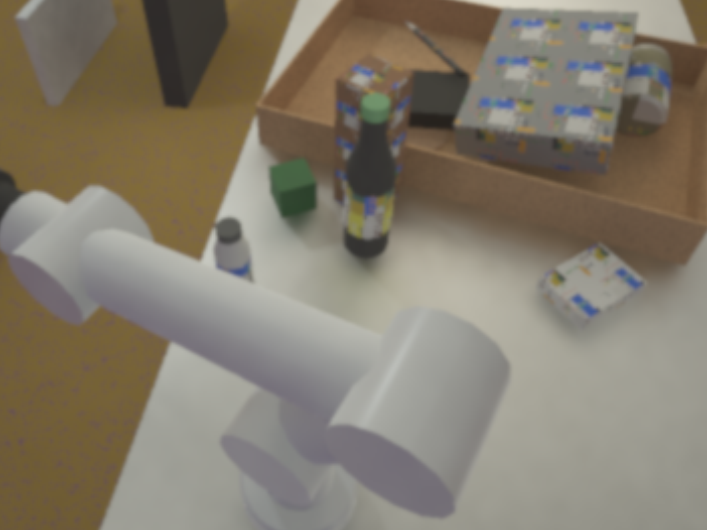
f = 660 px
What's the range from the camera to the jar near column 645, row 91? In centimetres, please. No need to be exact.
about 96 centimetres
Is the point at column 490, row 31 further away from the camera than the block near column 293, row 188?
yes
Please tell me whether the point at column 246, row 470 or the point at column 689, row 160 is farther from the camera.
the point at column 689, row 160
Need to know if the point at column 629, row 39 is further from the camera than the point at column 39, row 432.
no
